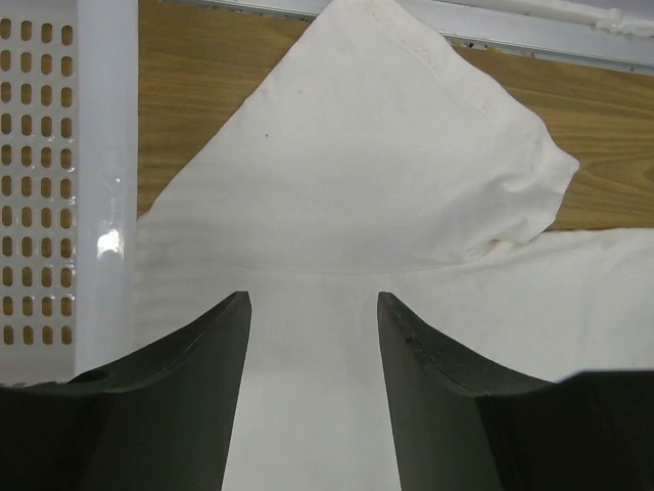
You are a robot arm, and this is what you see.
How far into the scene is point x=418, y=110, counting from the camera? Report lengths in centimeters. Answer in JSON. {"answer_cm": 24.1}
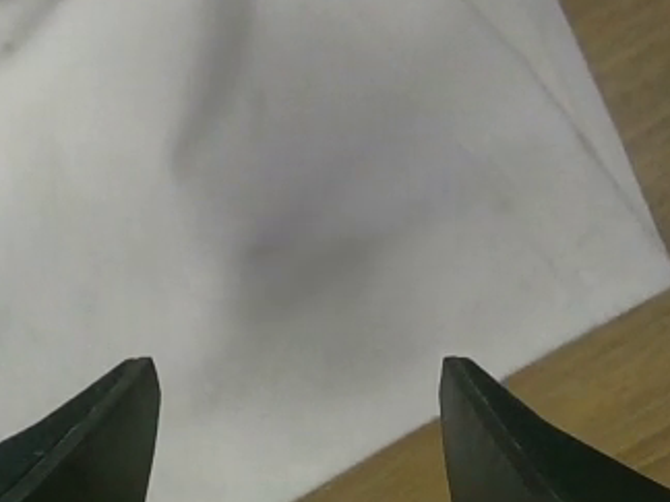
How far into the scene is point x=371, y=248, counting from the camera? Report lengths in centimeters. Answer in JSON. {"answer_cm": 19.0}
